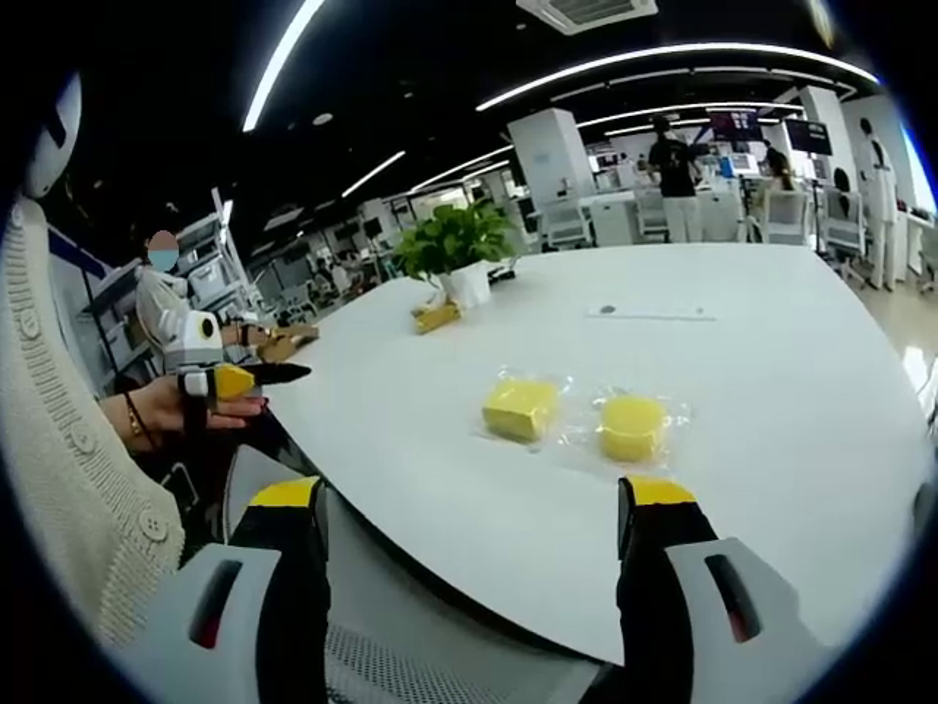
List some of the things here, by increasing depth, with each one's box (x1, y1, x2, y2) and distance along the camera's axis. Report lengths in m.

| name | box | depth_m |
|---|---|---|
| yellow box | [601, 396, 665, 462] | 0.299 |
| yellow box | [482, 380, 558, 441] | 0.394 |
| green potted plant | [396, 201, 513, 309] | 0.780 |
| yellow box | [415, 304, 460, 334] | 0.870 |
| white office chair | [636, 188, 670, 242] | 2.494 |
| white office chair | [539, 198, 591, 248] | 3.272 |
| computer monitor | [363, 219, 383, 239] | 5.447 |

